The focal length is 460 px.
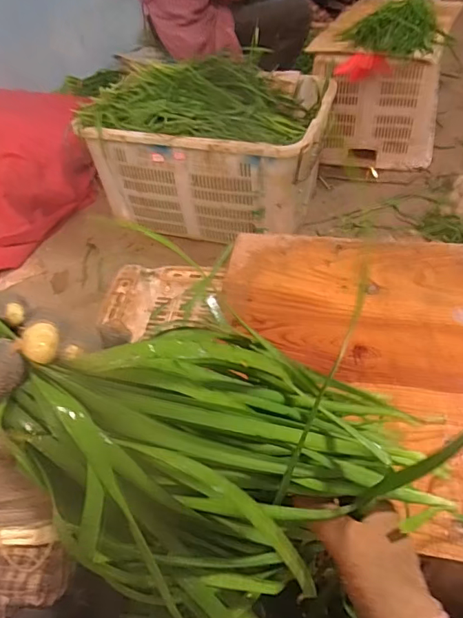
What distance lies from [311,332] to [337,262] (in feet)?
0.493

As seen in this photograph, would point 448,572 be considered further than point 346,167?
No

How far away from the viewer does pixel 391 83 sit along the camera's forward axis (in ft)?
5.058

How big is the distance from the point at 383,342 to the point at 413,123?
51.23 inches

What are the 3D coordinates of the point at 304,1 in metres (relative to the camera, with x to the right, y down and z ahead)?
(0.275, -1.166, 1.745)

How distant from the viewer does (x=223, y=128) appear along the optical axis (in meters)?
1.273

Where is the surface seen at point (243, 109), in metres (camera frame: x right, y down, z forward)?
(0.034, -0.564, 1.307)

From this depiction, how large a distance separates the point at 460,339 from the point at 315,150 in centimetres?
76.2

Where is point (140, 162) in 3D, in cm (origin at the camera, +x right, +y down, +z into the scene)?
(-25.6, -40.9, 129.3)

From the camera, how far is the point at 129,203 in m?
1.461

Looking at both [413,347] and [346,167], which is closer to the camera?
[413,347]

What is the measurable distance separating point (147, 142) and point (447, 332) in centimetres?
91.2

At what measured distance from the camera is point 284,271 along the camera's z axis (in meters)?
0.737

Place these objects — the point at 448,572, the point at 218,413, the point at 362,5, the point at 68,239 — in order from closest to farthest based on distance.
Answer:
the point at 218,413, the point at 448,572, the point at 68,239, the point at 362,5

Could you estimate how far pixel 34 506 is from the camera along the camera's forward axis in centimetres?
23.4

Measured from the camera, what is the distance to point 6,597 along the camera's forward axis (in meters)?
0.227

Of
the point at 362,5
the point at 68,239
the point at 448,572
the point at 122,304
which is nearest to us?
the point at 448,572

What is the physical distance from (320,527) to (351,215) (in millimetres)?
1264

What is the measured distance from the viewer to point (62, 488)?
0.774ft

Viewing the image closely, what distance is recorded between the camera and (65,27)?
233.5 cm

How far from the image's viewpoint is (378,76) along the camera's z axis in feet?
5.010

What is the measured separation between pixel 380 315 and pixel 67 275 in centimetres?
109.3

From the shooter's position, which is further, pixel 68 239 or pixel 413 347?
pixel 68 239
